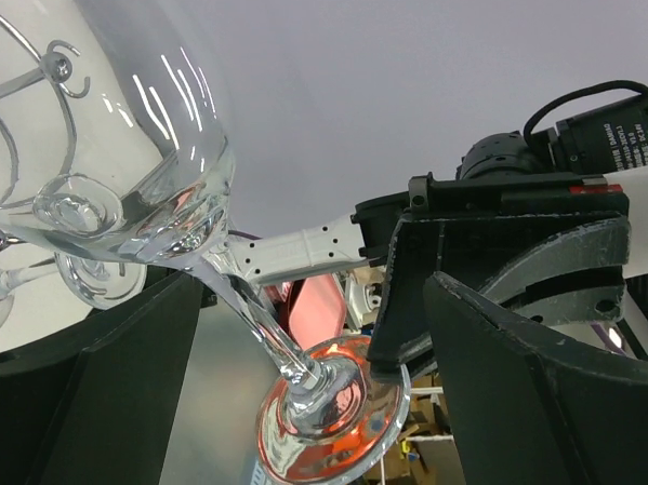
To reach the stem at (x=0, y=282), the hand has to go left.
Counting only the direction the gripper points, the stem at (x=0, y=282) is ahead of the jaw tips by 6 cm.
